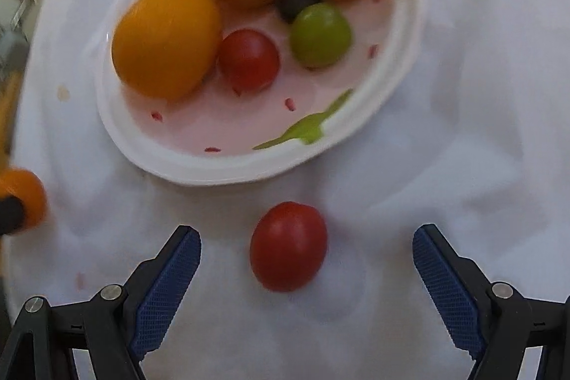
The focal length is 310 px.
Could a parallel gripper set to 3 inches close around the red cherry tomato located at (289, 238)? True or false? Answer: True
What is the depth value of the cloth located at (549, 127)? Reply in plain English. Answer: Around 4 inches.
Straight-line distance, the red cherry tomato located at (289, 238) to the cloth located at (549, 127)? Reply in plain English. Answer: 5 inches or so.
